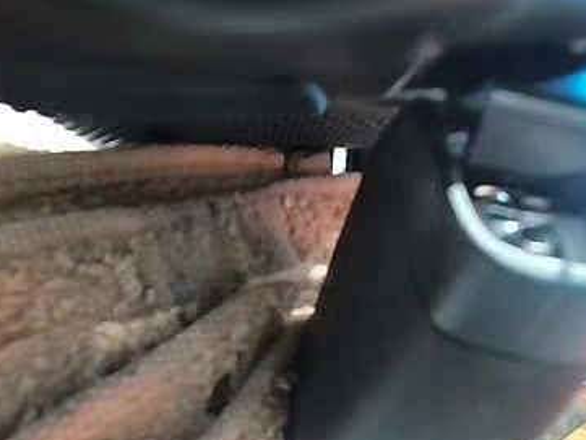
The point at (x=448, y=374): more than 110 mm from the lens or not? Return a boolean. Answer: false
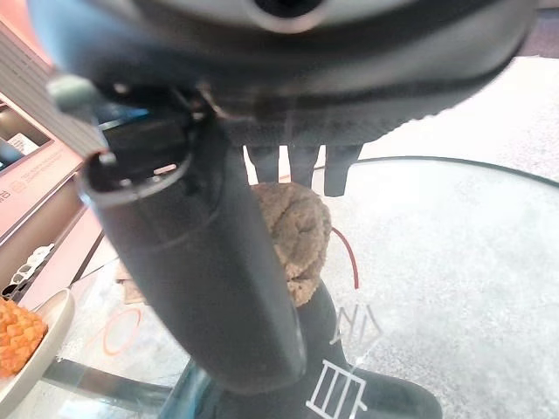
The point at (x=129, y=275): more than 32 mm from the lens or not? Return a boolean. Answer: true
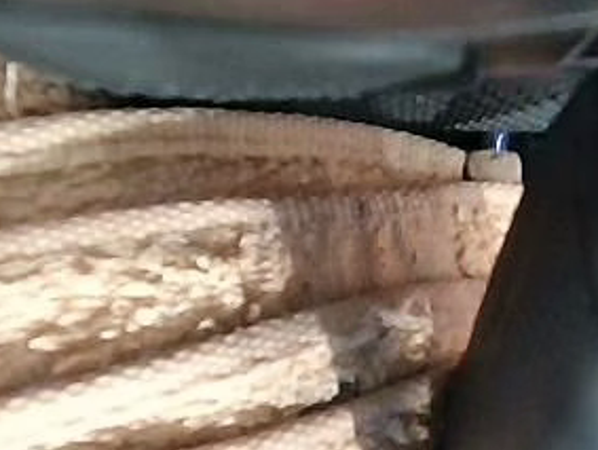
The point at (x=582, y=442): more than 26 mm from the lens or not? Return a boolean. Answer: true
